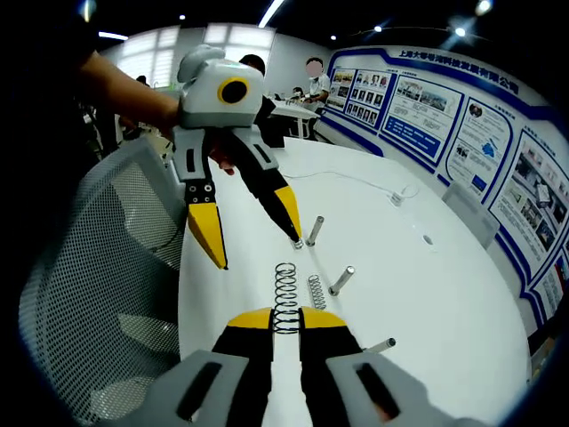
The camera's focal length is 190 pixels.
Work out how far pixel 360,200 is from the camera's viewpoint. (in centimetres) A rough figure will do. 50
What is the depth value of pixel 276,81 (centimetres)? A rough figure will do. 356
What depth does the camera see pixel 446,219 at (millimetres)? 615
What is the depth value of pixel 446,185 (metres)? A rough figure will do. 1.57
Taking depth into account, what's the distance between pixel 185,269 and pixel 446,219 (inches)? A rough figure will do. 37
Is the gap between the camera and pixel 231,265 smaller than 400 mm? yes
